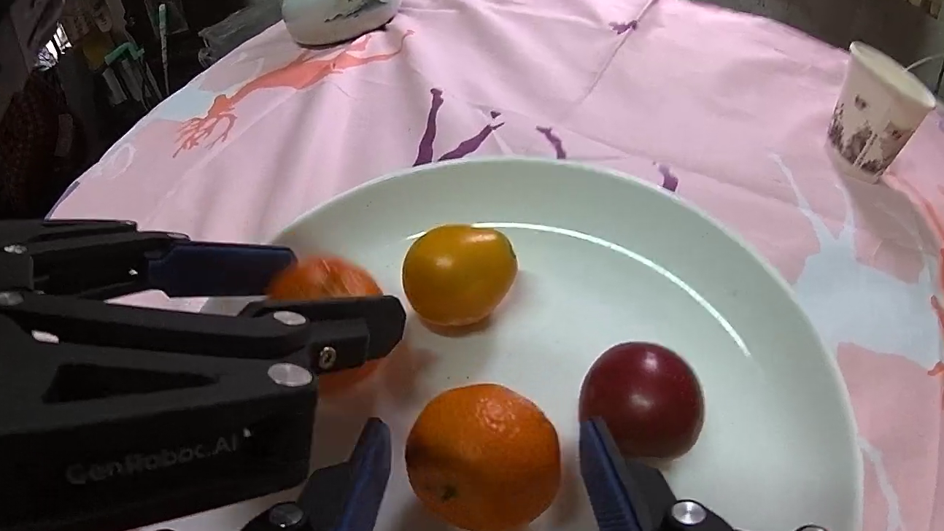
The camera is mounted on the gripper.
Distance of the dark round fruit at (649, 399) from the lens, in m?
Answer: 0.123m
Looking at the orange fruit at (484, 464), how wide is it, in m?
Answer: 0.043m
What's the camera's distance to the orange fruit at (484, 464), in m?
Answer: 0.108m
